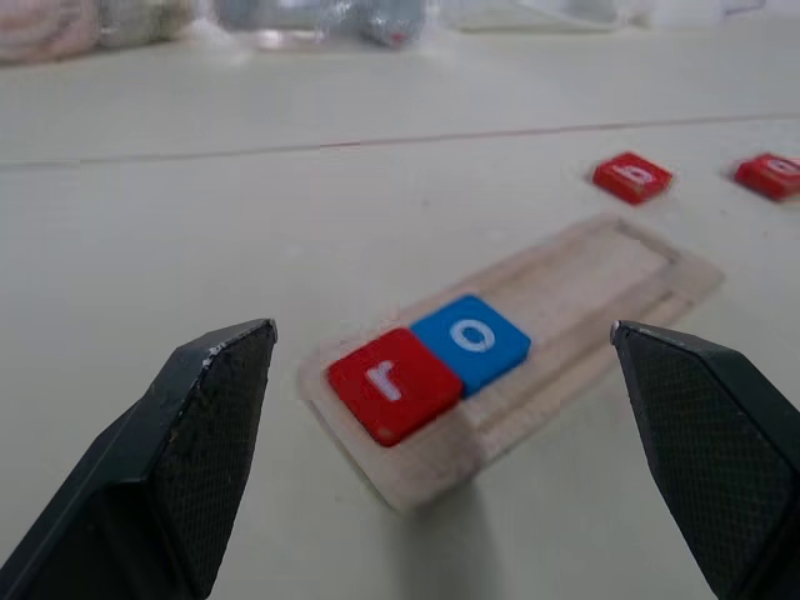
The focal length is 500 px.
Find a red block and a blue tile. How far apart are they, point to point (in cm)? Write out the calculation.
Red block: pixel (393, 384), depth ≈ 14.5 cm
Blue tile: pixel (468, 334), depth ≈ 16.2 cm
Offset in the image plane ≈ 2.8 cm
Depth offset = 16.2 - 14.5 = 1.7 cm
Straight-line distance = sqrt(offset in the image plane^2 + depth offset^2) = sqrt(2.8^2 + 1.7^2) = 3.3 cm
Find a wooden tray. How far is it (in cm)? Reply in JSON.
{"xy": [604, 271], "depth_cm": 20.8}
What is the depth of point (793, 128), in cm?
33.7
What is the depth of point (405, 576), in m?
0.114
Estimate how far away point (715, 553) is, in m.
0.070
